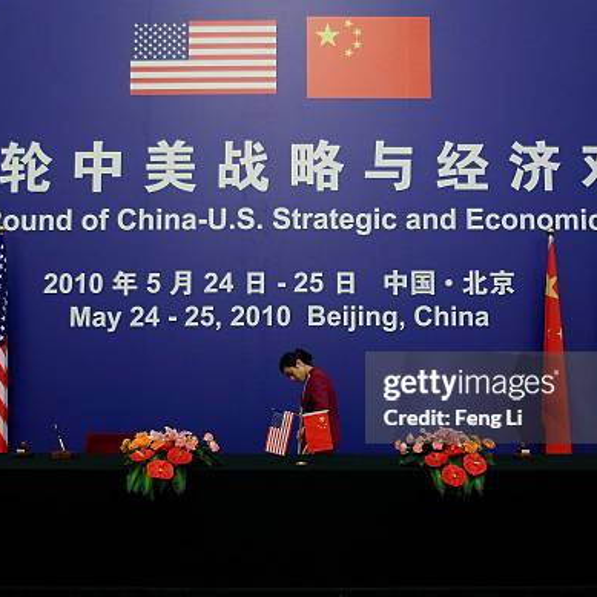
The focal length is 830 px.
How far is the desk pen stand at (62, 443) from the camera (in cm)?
352.3
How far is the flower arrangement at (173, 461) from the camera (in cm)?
307.6
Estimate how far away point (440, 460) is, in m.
3.070
